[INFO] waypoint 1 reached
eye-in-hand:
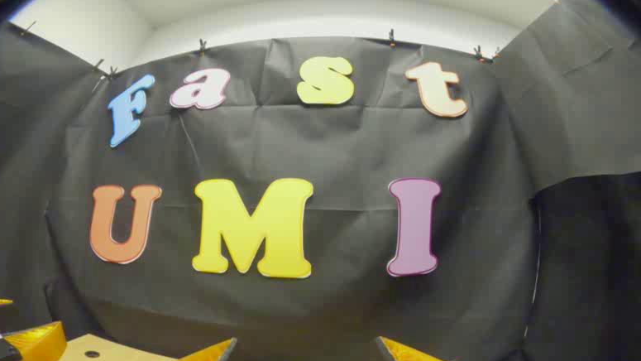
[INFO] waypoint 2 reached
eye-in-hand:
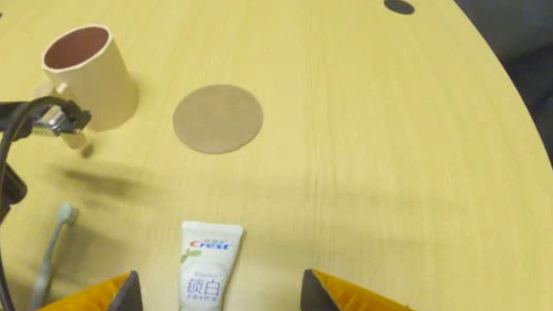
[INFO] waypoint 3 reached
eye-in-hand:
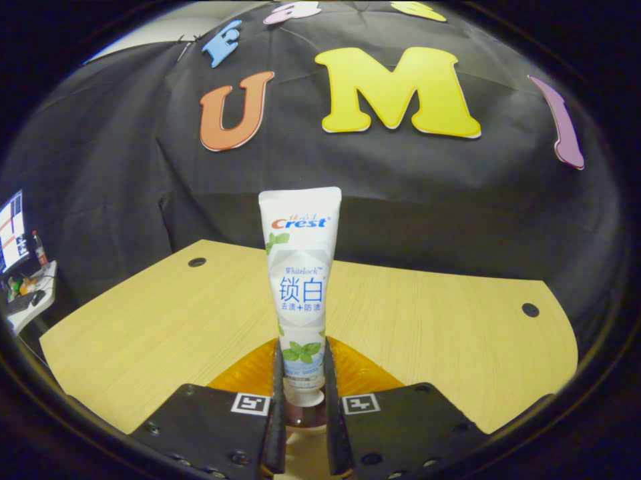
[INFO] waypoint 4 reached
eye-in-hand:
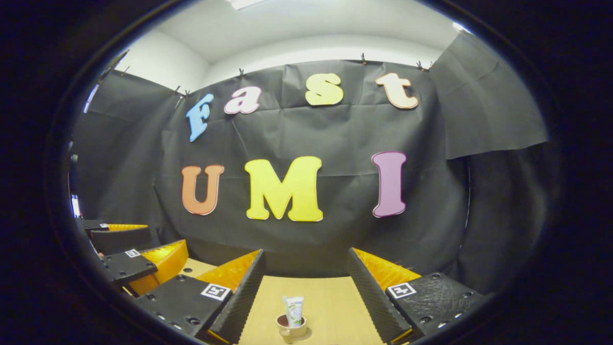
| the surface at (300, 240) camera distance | 643 mm |
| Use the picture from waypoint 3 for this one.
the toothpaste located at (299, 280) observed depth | 101 mm |
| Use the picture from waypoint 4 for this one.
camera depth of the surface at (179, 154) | 731 mm |
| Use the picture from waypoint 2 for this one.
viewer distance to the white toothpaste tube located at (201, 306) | 210 mm |
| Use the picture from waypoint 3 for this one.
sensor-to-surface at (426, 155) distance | 406 mm |
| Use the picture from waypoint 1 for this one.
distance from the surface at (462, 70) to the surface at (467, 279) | 874 mm |
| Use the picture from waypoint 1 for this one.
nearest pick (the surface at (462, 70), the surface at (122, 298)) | the surface at (122, 298) |
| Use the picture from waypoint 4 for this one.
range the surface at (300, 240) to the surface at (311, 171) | 333 mm |
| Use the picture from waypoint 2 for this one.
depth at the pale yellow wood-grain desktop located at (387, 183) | 303 mm |
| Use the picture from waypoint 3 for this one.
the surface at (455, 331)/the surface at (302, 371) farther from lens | the surface at (455, 331) |
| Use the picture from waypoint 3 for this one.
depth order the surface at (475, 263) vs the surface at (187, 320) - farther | the surface at (475, 263) |
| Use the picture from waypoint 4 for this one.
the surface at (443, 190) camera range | 582 mm |
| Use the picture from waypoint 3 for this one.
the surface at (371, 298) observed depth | 416 mm |
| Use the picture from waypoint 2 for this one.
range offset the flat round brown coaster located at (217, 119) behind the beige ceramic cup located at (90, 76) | 77 mm |
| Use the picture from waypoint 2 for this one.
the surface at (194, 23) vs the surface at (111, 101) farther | the surface at (194, 23) |
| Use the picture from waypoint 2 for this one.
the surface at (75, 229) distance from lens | 256 mm |
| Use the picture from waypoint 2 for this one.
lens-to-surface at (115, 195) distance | 279 mm |
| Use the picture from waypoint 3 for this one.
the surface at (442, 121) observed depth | 353 mm |
